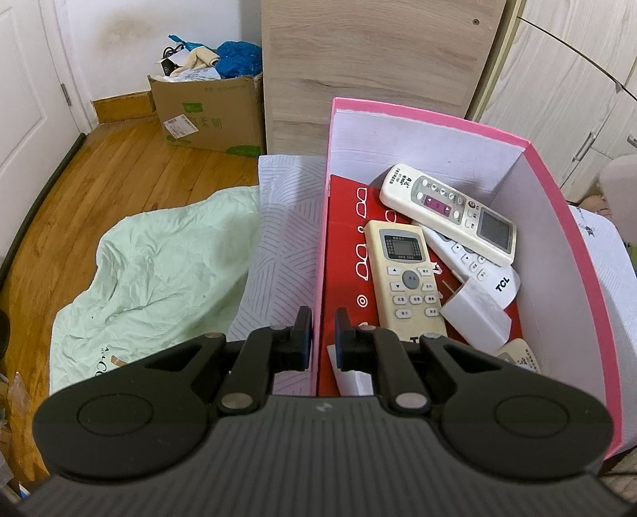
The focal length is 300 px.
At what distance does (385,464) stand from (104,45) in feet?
4.237

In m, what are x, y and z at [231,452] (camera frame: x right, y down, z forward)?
(-0.017, 0.037, 0.043)

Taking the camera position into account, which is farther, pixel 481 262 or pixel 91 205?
pixel 91 205

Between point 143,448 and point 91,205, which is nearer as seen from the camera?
point 143,448

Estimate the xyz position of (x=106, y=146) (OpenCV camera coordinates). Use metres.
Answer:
(-0.817, -0.384, 0.861)

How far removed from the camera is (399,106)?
0.227 m

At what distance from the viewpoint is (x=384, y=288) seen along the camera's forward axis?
218mm

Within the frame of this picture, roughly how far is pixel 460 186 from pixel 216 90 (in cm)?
62.7

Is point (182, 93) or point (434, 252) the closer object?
point (434, 252)

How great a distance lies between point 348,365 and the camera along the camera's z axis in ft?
0.320

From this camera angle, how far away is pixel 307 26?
0.440 m

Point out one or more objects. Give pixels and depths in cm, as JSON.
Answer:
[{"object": "pink box", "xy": [565, 223], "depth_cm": 18.8}, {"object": "red card", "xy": [344, 255], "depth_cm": 23.6}, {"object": "white adapter", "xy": [475, 314], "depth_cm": 19.7}]

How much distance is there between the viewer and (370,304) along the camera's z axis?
221 mm

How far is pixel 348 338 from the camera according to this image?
0.103 meters

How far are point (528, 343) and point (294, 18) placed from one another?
60.1 cm

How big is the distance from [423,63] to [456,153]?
0.355 metres

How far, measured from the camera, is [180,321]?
1.765ft

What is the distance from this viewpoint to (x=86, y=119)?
2.815 feet
